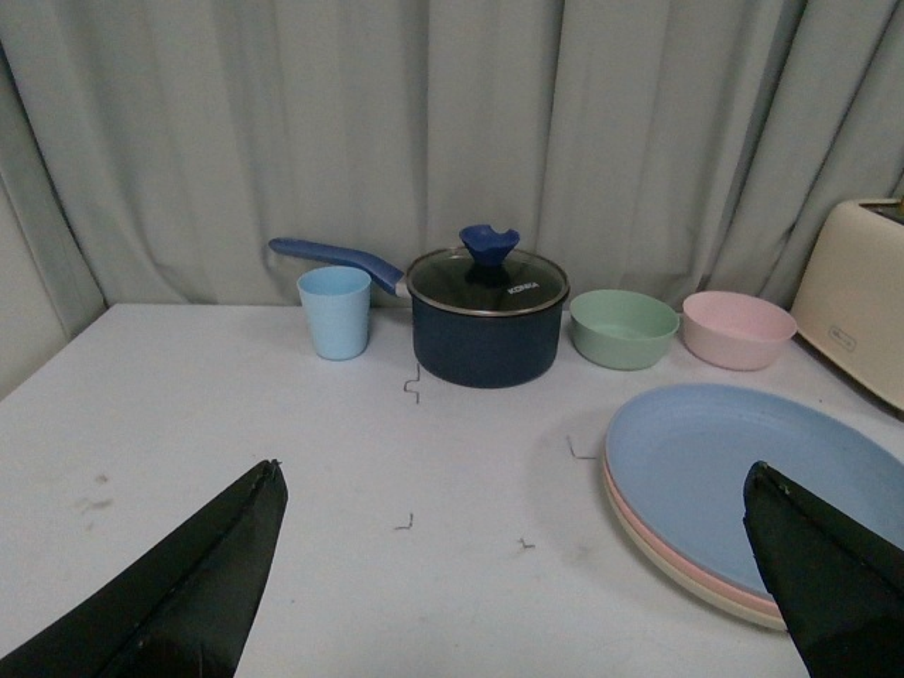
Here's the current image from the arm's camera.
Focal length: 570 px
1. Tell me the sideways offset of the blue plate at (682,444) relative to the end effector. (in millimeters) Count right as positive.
+190
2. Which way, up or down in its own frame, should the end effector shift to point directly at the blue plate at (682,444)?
down
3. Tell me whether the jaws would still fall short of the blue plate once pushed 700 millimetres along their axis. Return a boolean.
False
